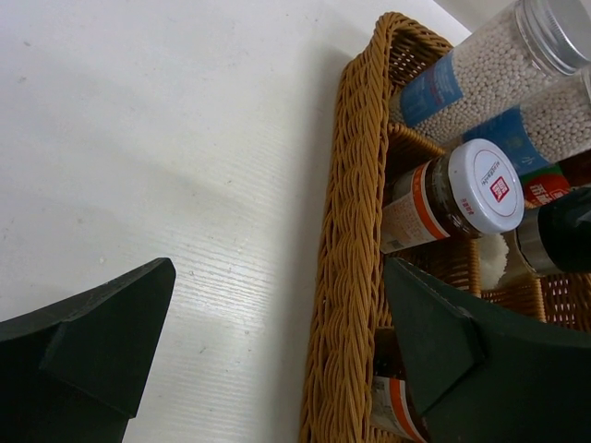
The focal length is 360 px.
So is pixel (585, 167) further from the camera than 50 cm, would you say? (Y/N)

N

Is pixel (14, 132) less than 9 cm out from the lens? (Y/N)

N

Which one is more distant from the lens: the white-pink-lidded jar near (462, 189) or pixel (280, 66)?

That would be pixel (280, 66).

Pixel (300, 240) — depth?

Approximately 26.3 cm.

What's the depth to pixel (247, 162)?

Looks like 25.9 cm.

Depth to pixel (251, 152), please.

The camera is 26.3 cm from pixel (251, 152).

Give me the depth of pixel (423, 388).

Pixel (423, 388) sits about 10.7 cm away.

